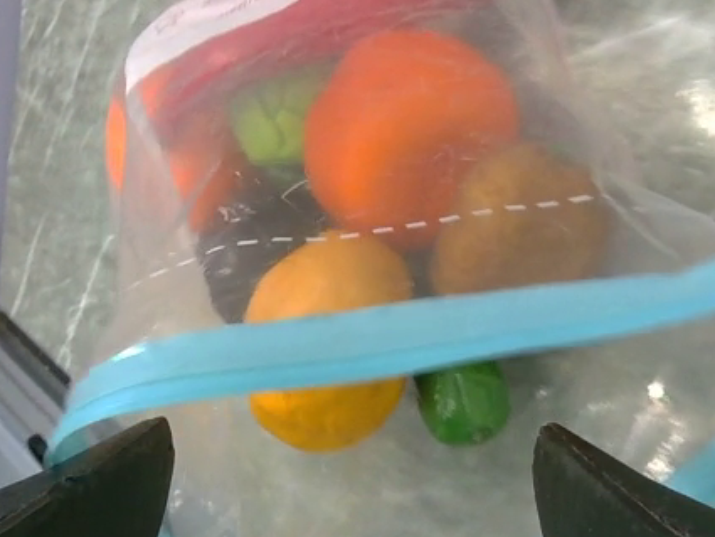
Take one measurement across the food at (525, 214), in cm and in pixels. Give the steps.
Physical span: about 5.0 cm
Opposite edges: (451, 223), (603, 205)
Span in pixels = sqrt((603 - 451)^2 + (223 - 205)^2) = 153 px
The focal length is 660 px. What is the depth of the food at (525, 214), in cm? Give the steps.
Distance = focal length * physical span / span in pixels = 660 * 5.0 / 153 = 21.6 cm
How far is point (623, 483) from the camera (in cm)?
10.4
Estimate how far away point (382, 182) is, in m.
0.21
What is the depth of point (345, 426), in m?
0.23
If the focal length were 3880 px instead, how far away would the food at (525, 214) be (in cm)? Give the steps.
Distance = focal length * physical span / span in pixels = 3880 * 5.0 / 153 = 126.8 cm
